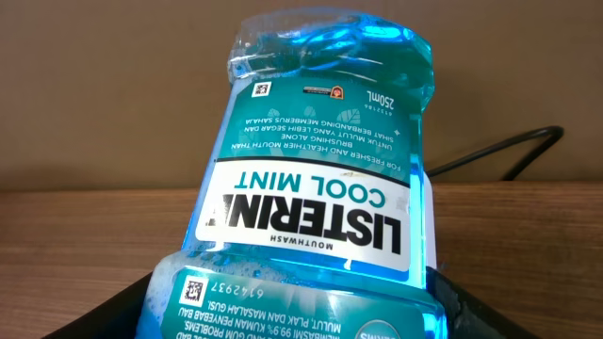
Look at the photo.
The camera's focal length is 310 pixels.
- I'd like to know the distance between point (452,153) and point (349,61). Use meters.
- 0.172 m
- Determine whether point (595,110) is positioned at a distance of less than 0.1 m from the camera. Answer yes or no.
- no
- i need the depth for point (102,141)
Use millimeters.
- 341 mm
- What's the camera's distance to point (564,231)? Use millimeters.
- 204 mm
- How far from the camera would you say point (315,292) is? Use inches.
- 2.6 in
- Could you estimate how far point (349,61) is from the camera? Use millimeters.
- 101 mm
